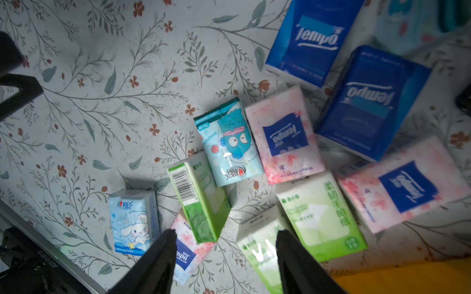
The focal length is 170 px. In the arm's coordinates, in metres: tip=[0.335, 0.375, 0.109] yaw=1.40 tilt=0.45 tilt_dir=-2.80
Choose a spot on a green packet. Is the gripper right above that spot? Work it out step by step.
Green packet: at (260, 244)
Spot straight below the gripper: (249, 183)
Offset right in the image: about 0.015 m
Offset up in the image: about -0.050 m
Image right, in the arm's axes = (cos(yaw), sin(yaw)) = (cos(1.40), sin(1.40)) = (0.170, 0.985)
Image up, in the arm's axes = (-sin(yaw), cos(yaw)) = (-0.985, 0.170)
Move = offset right * image right + offset up * image up = 0.015 * (0.170, 0.985) + (-0.050) * (-0.985, 0.170) = (0.052, 0.006) m
Target = tip + move = (0.335, 0.375) + (0.052, 0.006) = (0.387, 0.381) m
Distance to move = sqrt(0.052^2 + 0.006^2) = 0.052 m
Lined up (within 0.02 m)? 0.052 >= 0.02, so no
